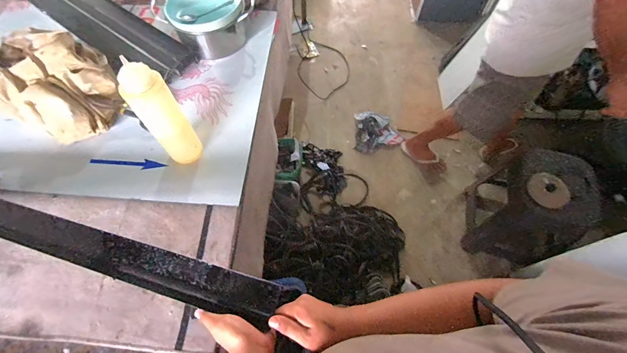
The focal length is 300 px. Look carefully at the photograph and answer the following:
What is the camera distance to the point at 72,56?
0.700 metres

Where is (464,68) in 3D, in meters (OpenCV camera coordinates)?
(0.940, -0.672, 1.874)

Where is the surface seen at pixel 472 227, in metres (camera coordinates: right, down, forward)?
(0.769, 0.245, 1.454)

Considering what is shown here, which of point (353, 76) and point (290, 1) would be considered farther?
point (353, 76)

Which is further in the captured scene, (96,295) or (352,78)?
(352,78)

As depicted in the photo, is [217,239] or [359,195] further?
[359,195]

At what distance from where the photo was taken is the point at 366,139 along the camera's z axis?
5.771 ft

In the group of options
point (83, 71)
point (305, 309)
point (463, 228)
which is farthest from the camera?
point (463, 228)

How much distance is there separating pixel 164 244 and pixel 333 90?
156.4 cm

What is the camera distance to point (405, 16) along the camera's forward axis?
2.408 metres

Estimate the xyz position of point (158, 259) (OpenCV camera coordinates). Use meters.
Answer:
(-0.276, 0.148, 0.535)

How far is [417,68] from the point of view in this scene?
204.5 centimetres

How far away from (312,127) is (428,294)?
1.455 m

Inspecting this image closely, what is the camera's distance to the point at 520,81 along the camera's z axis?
1136mm

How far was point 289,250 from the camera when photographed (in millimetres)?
1318

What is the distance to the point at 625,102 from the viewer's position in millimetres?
891

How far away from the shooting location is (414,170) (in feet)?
5.553

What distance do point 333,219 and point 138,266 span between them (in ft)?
3.440

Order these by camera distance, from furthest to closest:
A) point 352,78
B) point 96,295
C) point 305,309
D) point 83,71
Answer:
point 352,78 → point 83,71 → point 96,295 → point 305,309

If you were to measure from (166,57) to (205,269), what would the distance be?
0.634 meters

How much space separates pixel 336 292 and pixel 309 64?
1447 mm

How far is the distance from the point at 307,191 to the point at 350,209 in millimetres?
244

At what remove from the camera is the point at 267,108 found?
0.899 m
